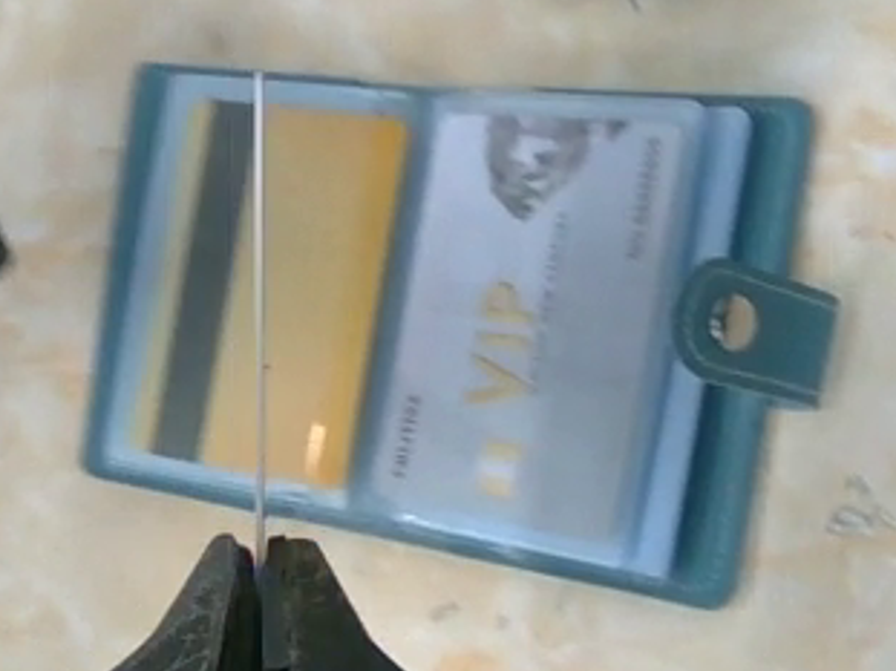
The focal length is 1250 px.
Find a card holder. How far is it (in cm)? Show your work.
Pixel: (528, 243)
Opposite edges: (433, 546), (500, 90)
Size in pixels = sqrt((500 - 433)**2 + (546 - 90)**2) = 461 px
Physical size ~ 9.9 cm
Depth = focal length * physical size / size in pixels = 1250 * 9.9 / 461 = 26.8 cm
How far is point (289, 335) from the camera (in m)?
0.290
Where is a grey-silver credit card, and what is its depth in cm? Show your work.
Pixel: (577, 185)
Opposite edges: (514, 539), (595, 100)
Size in pixels = sqrt((595 - 514)**2 + (539 - 100)**2) = 446 px
Physical size ~ 9.2 cm
Depth = focal length * physical size / size in pixels = 1250 * 9.2 / 446 = 25.8 cm
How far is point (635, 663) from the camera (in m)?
0.256
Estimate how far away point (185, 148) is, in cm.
30.7
